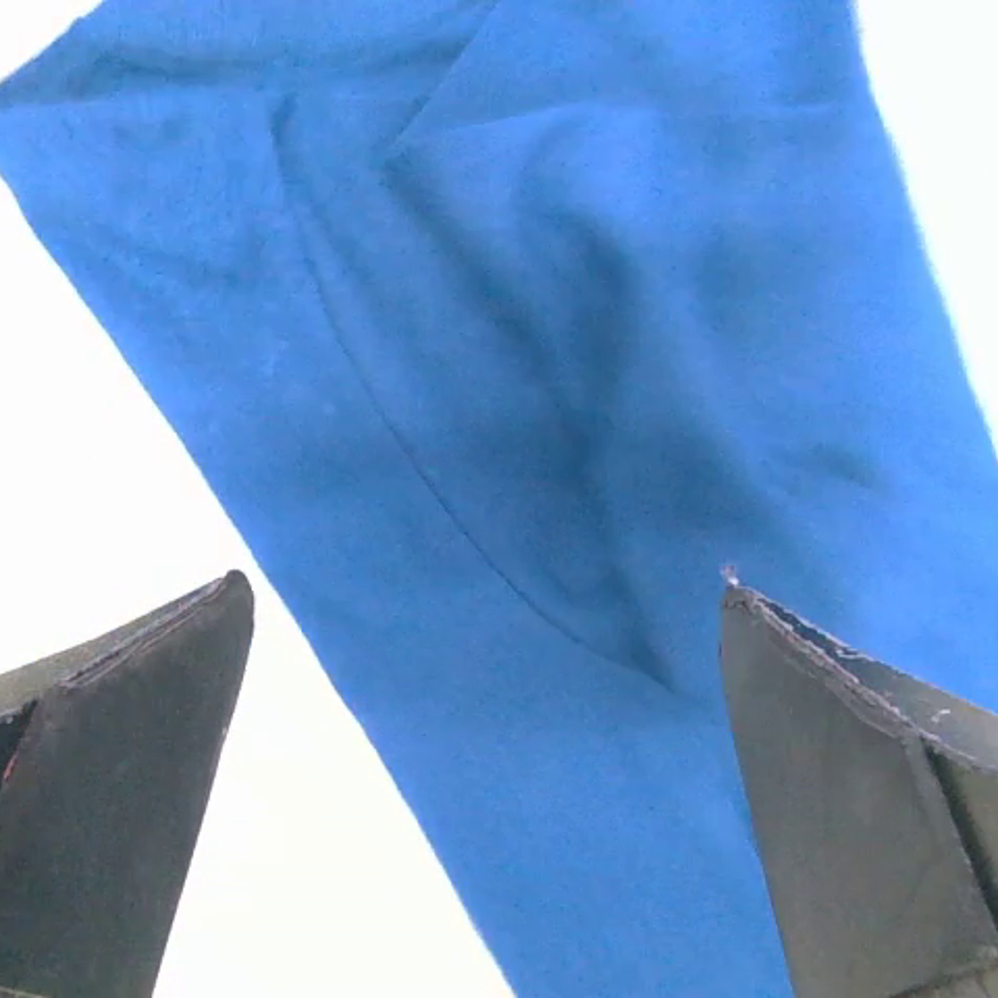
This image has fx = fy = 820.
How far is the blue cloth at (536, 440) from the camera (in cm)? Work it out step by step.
True span ≈ 23.2 cm
Opposite edges: (285, 599), (908, 206)
Span in pixels = √((908 - 285)² + (599 - 206)²) = 737 px
Distance = focal length · true span / span in pixels = 820 · 23.2 / 737 = 25.8 cm
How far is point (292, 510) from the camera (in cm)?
24.5
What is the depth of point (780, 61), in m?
0.247
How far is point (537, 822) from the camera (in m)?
0.268
